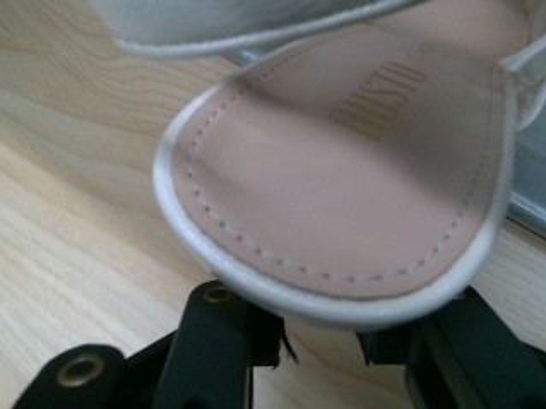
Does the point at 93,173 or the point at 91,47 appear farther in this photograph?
the point at 91,47

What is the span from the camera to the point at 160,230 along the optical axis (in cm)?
14.4

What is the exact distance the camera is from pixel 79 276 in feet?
0.459

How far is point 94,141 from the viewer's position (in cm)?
16.1

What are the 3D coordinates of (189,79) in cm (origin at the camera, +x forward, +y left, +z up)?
(16.8, 3.8, 5.6)

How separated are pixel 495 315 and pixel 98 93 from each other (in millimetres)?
174

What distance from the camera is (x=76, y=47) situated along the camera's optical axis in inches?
7.16

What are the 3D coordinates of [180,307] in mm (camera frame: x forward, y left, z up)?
(133, 33, -36)

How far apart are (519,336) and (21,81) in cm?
23.0

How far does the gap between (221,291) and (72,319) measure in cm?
8.6

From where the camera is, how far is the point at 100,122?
0.539 feet

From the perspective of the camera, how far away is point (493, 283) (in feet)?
0.406

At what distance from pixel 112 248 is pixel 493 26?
0.579ft

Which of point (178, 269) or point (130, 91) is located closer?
point (178, 269)

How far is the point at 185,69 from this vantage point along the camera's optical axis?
0.170 metres

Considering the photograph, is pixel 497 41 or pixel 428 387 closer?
pixel 428 387

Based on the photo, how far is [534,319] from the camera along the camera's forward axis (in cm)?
11.8

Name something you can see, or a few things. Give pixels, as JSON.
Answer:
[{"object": "pale pink strappy sandal", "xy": [346, 171]}]
